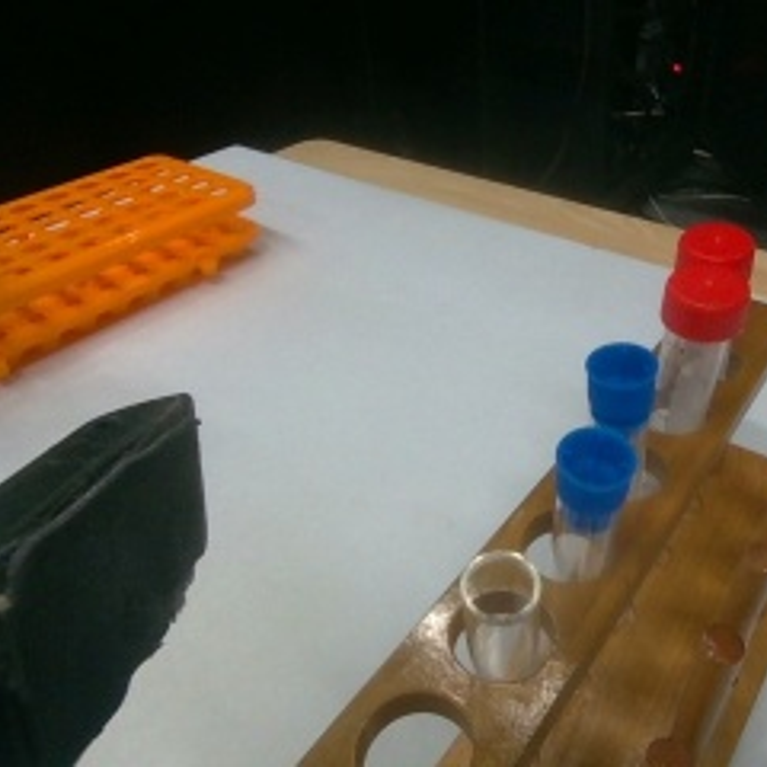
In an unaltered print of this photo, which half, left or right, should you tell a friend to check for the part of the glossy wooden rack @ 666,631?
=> Right
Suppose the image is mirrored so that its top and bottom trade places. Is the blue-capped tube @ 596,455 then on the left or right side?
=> Right
